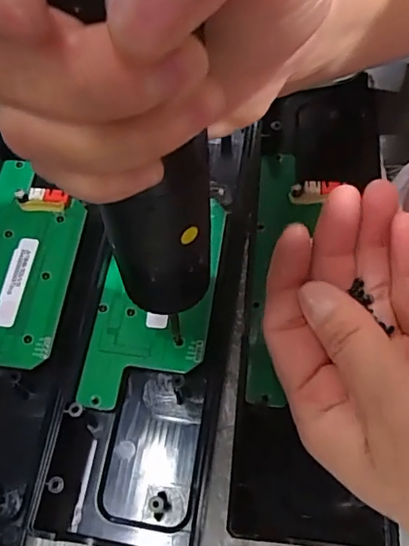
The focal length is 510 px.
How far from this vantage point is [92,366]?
0.235m

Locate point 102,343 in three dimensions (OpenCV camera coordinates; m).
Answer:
(-0.048, 0.034, 0.239)

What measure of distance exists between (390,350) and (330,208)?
0.053 m

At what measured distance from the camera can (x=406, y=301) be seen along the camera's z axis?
0.186m

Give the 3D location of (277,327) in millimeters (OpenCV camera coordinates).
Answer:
(27, 21, 191)

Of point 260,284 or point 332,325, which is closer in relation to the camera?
point 332,325

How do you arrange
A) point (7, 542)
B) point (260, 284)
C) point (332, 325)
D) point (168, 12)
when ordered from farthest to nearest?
point (260, 284), point (7, 542), point (332, 325), point (168, 12)

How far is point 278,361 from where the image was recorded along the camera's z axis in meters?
0.187

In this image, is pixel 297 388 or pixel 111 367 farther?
pixel 111 367

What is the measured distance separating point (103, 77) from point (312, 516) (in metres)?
0.193

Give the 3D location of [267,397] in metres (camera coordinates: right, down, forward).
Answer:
(0.028, 0.056, 0.229)

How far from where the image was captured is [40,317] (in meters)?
0.244

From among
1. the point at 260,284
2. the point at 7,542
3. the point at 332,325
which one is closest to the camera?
the point at 332,325

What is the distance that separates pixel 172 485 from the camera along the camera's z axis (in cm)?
21.9

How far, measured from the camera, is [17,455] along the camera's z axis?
227 mm

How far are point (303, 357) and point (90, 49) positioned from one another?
0.129m

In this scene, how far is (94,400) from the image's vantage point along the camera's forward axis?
0.228 meters

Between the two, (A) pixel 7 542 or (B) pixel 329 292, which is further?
(A) pixel 7 542

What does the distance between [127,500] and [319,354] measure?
10.6 centimetres

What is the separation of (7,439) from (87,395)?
4.4 cm

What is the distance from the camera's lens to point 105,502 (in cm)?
21.5

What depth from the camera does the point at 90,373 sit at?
233mm

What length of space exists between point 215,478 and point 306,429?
69 mm
